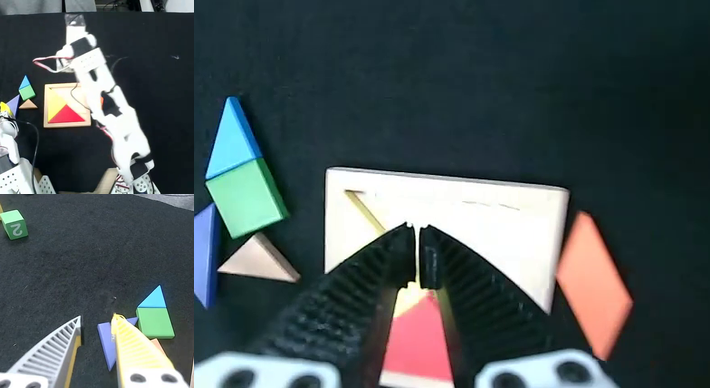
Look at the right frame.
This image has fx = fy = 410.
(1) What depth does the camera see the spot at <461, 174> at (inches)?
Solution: Roughly 8.3 inches
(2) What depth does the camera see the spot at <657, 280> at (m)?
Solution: Roughly 0.208 meters
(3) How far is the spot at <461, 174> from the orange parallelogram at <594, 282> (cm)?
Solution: Roughly 8.7 centimeters
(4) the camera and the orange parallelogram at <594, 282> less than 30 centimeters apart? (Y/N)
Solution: Y
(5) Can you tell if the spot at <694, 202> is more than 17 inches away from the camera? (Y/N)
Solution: N
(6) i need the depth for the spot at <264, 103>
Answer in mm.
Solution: Roughly 217 millimeters
